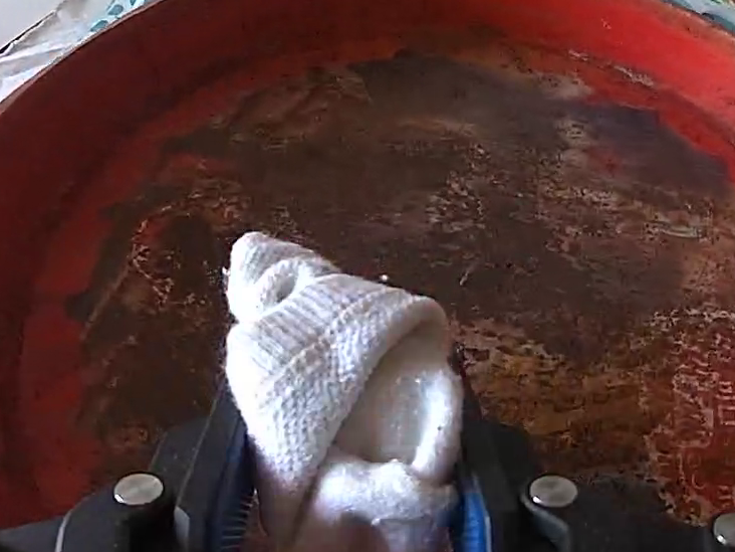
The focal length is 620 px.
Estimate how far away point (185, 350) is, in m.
0.164
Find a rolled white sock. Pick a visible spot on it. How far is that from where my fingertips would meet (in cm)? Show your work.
Where the fingertips would meet: at (343, 368), depth ≈ 13.1 cm
Rolled white sock: at (343, 388), depth ≈ 9.4 cm
Ahead = object depth − fingertip depth = 9.4 − 13.1 = -3.7 cm
Right of the fingertips ≈ 0.0 cm
Down from the fingertips ≈ -0.6 cm
Straight-line distance = √(ahead² + right² + down²) = √((-3.7)² + 0.0² + (-0.6)²) = 3.7 cm
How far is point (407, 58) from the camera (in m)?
0.269
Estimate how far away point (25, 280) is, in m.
0.177
